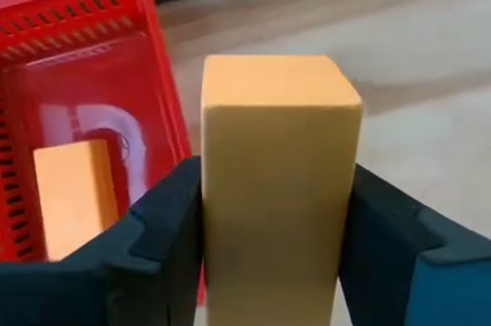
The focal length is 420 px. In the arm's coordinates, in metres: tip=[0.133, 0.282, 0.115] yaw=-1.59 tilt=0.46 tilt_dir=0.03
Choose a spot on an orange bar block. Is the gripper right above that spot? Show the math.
Orange bar block: pixel (277, 166)
Going straight down, the gripper lands at: (264, 178)
Offset right in the picture ≈ 0.001 m
Offset up in the picture ≈ 0.004 m
Picture right, in the arm's axes = (cos(yaw), sin(yaw)) = (cos(-1.59), sin(-1.59)) = (-0.019, -1.000)
Picture up, in the arm's axes = (-sin(yaw), cos(yaw)) = (1.000, -0.019)
Move = offset right × picture right + offset up × picture up = 0.001 × (-0.019, -1.000) + 0.004 × (1.000, -0.019) = (0.004, -0.001) m
New position = tip + move = (0.133, 0.282) + (0.004, -0.001) = (0.137, 0.281) m
Length of the move = √(0.004² + (-0.001)²) = 0.004 m
Lined up (within 0.02 m)? 0.004 < 0.02, so yes
